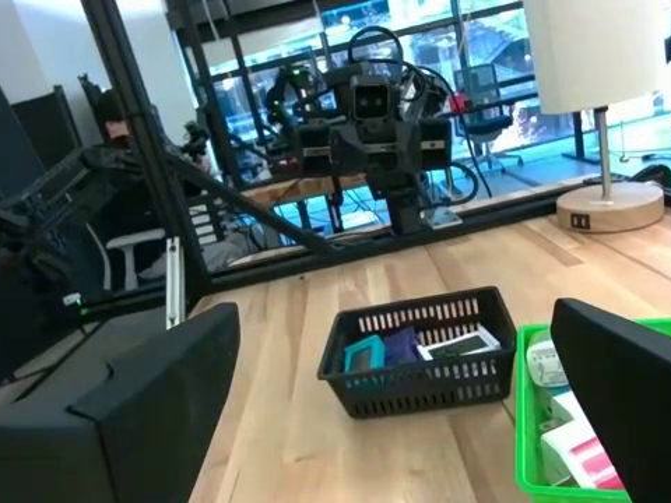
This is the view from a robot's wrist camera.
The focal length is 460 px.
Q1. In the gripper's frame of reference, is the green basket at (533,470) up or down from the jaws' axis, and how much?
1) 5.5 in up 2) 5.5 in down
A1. 2)

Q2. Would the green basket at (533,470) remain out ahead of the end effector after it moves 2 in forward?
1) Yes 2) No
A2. 1)

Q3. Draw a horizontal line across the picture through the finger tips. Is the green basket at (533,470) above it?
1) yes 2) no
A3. 2)

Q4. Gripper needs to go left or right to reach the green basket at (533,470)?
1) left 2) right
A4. 2)

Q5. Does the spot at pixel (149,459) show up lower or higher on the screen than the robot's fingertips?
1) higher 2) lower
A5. 2)

